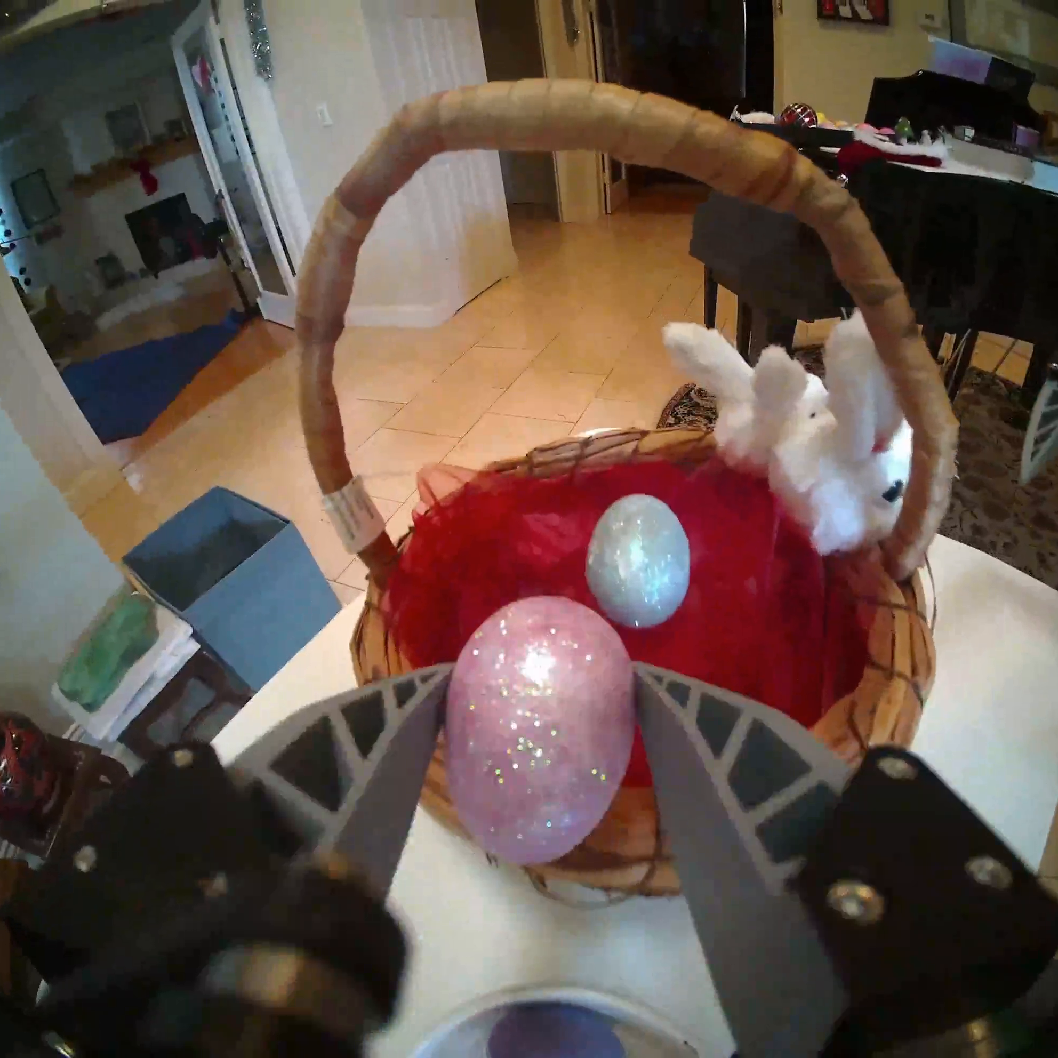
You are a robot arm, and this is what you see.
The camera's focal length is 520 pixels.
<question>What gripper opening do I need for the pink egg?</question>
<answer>4.3 centimeters.</answer>
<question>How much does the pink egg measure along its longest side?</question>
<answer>6.1 centimeters.</answer>
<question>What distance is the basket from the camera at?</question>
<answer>17.3 centimeters.</answer>
